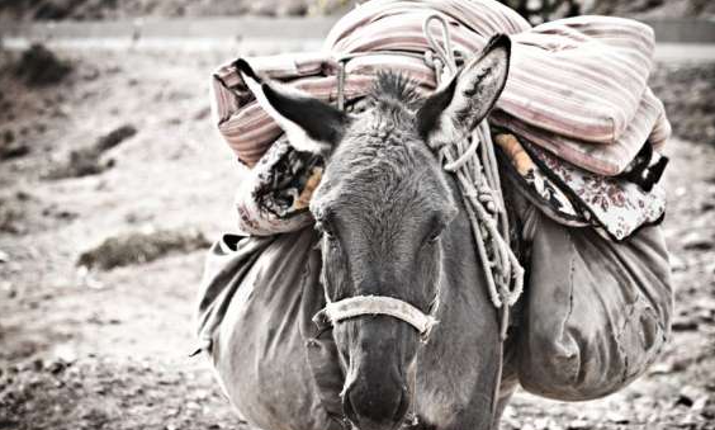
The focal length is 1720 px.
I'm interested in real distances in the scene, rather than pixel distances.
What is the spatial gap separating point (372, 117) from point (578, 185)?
1457 millimetres

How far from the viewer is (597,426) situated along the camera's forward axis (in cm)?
1007

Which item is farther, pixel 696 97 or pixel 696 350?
pixel 696 97

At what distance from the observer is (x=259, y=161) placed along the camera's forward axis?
6.44 m

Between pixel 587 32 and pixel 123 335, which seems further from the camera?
pixel 123 335

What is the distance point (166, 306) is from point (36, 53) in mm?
29610

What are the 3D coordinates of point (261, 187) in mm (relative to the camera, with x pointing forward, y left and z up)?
(6113, 340, 99)

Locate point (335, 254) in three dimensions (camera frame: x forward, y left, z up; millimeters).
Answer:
(5098, 66, -117)

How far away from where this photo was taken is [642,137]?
22.4 ft

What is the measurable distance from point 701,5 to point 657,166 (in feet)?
71.5

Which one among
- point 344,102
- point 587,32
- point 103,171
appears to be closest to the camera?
point 344,102

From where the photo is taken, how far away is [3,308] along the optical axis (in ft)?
51.7

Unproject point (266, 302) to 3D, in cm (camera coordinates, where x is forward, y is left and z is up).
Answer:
(655, 34, -33)

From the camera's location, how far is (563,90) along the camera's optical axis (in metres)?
6.52

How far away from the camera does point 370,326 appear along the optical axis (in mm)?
4773

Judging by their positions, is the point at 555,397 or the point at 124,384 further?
the point at 124,384

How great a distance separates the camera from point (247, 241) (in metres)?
7.04

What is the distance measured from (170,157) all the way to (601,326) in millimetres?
20007

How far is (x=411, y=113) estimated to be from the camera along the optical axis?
17.5ft

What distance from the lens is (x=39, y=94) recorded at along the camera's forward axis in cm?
3941

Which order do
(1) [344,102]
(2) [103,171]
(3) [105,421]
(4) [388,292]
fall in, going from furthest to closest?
(2) [103,171] > (3) [105,421] > (1) [344,102] > (4) [388,292]

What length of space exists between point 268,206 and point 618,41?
1.99 meters

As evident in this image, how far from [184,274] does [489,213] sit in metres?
10.6
